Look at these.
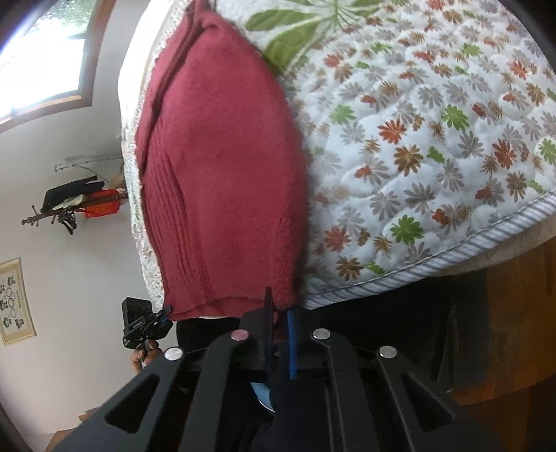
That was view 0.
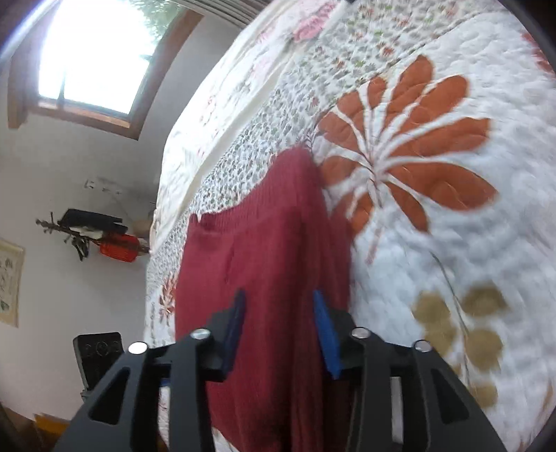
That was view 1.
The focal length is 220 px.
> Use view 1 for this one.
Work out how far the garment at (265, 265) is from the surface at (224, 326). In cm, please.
Close to 7.4 cm.
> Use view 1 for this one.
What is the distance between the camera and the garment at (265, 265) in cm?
About 15.4 cm from the camera.
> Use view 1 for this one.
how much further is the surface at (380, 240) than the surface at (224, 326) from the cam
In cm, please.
The surface at (380, 240) is 4.4 cm farther back.
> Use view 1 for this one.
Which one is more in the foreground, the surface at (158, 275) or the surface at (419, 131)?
The closer one is the surface at (419, 131).
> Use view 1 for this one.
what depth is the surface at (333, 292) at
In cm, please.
13.1 cm or so.
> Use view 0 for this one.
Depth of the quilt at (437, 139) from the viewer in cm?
Somewhere near 7.2 cm.
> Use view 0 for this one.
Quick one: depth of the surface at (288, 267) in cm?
Maybe 12.4 cm.
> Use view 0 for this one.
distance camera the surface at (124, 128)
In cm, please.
83.7 cm, roughly.
